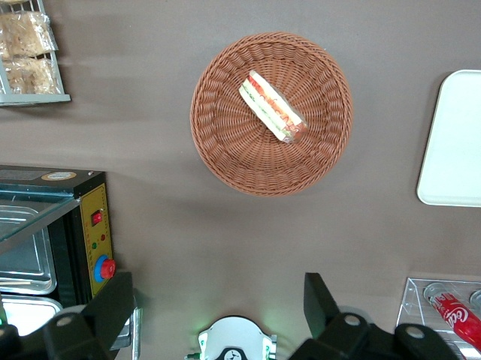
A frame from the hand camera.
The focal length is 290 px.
Q1. Which sideways direction, as seen in the image, moves the gripper toward the sandwich?
A1. right

Q2. If the gripper moves 460 mm forward, will its fingertips overshoot the sandwich? Write 1 for yes and 0 for no.
A2. 1

Q3. Going from the sandwich near (271, 107) to the basket near (225, 157), what are the camera-frame left/right, up/down and forward/back distances? (Unit: mm) Count right and up and forward as positive.
A3. (-82, -73, 113)

